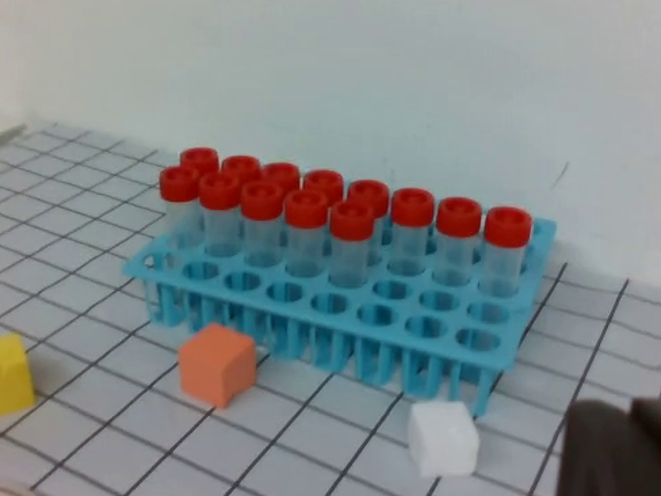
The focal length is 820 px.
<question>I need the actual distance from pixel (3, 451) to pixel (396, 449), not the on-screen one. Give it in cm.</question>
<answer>That's roughly 21.6 cm.</answer>
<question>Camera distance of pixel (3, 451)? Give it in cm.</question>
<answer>Depth: 44.5 cm.</answer>
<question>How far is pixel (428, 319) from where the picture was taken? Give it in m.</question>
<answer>Estimated at 0.491 m.</answer>
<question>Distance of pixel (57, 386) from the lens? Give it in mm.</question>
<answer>Pixel (57, 386) sits about 492 mm away.</answer>
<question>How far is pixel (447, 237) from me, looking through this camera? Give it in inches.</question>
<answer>Depth: 19.5 in.</answer>
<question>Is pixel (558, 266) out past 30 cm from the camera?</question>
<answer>yes</answer>
